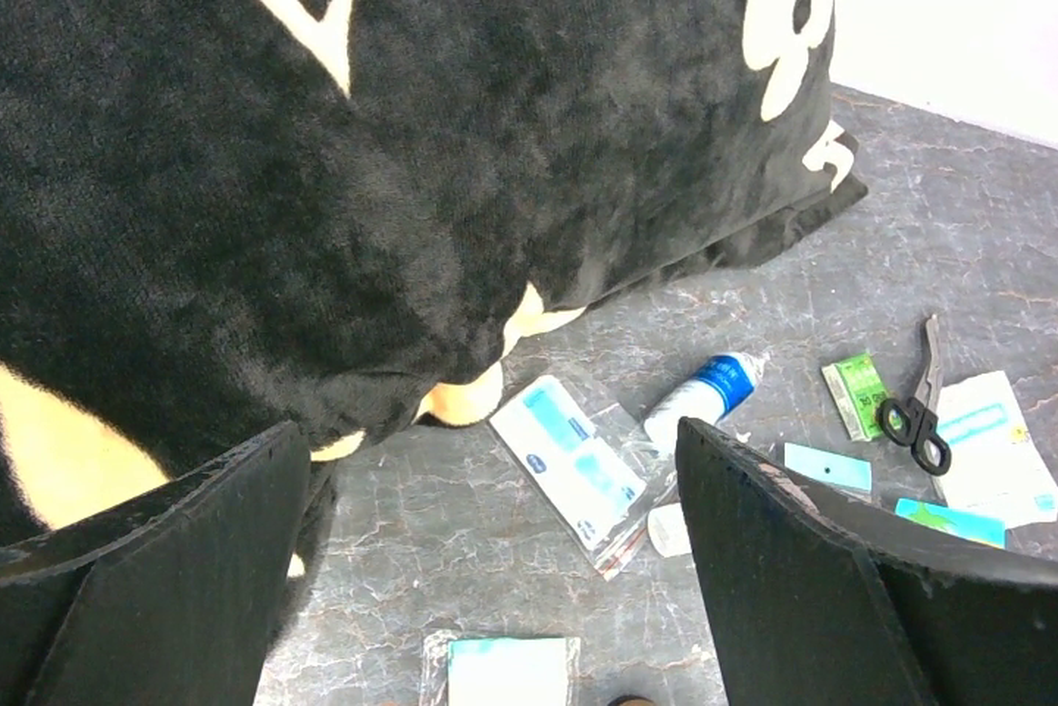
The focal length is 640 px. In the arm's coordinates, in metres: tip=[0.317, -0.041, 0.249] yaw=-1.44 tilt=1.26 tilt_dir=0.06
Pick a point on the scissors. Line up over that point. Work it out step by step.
Scissors: pixel (905, 418)
Going straight down, the gripper lands at: (402, 534)
Gap right in the picture ≈ 0.350 m
Gap up in the picture ≈ 0.082 m
Picture right, in the arm's axes = (cos(yaw), sin(yaw)) = (cos(-1.44), sin(-1.44)) = (0.130, -0.991)
Picture up, in the arm's axes = (-sin(yaw), cos(yaw)) = (0.991, 0.130)
Move = gap right * picture right + gap up * picture up = 0.350 * (0.130, -0.991) + 0.082 * (0.991, 0.130) = (0.127, -0.336) m
New position = tip + move = (0.317, -0.041) + (0.127, -0.336) = (0.444, -0.377) m
Distance to move = sqrt(0.127^2 + (-0.336)^2) = 0.359 m
Lined up to begin with (within 0.02 m)? 0.359 >= 0.02, so no
